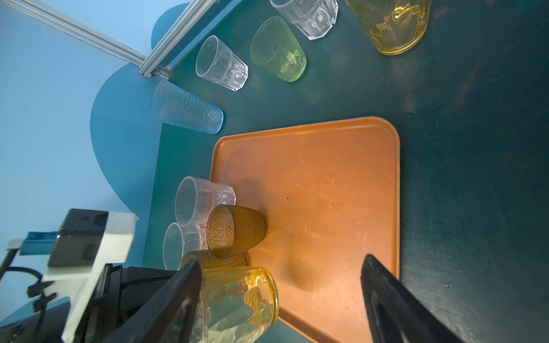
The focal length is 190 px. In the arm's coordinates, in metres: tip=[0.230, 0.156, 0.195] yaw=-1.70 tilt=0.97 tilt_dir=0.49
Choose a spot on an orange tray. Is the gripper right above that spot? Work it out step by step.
Orange tray: at (317, 175)
Where the gripper would land: (371, 235)
Gap right in the picture ≈ -0.065 m
Gap up in the picture ≈ 0.074 m
Picture right, in the arm's axes = (cos(yaw), sin(yaw)) = (cos(-1.70), sin(-1.70)) = (-0.129, -0.992)
Picture up, in the arm's axes = (-sin(yaw), cos(yaw)) = (0.992, -0.129)
Move = gap right × picture right + gap up × picture up = -0.065 × (-0.129, -0.992) + 0.074 × (0.992, -0.129) = (0.082, 0.055) m
New position = tip + move = (0.230, 0.156) + (0.082, 0.055) = (0.312, 0.211) m
Length of the move = √(0.082² + 0.055²) = 0.099 m
Lined up (within 0.02 m)? 0.099 ≥ 0.02, so no
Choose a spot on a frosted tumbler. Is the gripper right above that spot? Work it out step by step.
Frosted tumbler: at (220, 67)
Where the gripper would land: (371, 235)
Gap right in the picture ≈ -0.232 m
Gap up in the picture ≈ 0.295 m
Picture right, in the arm's axes = (cos(yaw), sin(yaw)) = (cos(-1.70), sin(-1.70)) = (-0.129, -0.992)
Picture up, in the arm's axes = (-sin(yaw), cos(yaw)) = (0.992, -0.129)
Move = gap right × picture right + gap up × picture up = -0.232 × (-0.129, -0.992) + 0.295 × (0.992, -0.129) = (0.323, 0.192) m
New position = tip + move = (0.230, 0.156) + (0.323, 0.192) = (0.553, 0.348) m
Length of the move = √(0.323² + 0.192²) = 0.376 m
Lined up (within 0.02 m)? 0.376 ≥ 0.02, so no
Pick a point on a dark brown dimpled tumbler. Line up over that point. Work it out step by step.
Dark brown dimpled tumbler: at (237, 225)
Where the gripper would land: (371, 235)
Gap right in the picture ≈ -0.155 m
Gap up in the picture ≈ 0.009 m
Picture right, in the arm's axes = (cos(yaw), sin(yaw)) = (cos(-1.70), sin(-1.70)) = (-0.129, -0.992)
Picture up, in the arm's axes = (-sin(yaw), cos(yaw)) = (0.992, -0.129)
Move = gap right × picture right + gap up × picture up = -0.155 × (-0.129, -0.992) + 0.009 × (0.992, -0.129) = (0.029, 0.153) m
New position = tip + move = (0.230, 0.156) + (0.029, 0.153) = (0.259, 0.309) m
Length of the move = √(0.029² + 0.153²) = 0.156 m
Lined up before the move (within 0.02 m)? 0.156 ≥ 0.02, so no
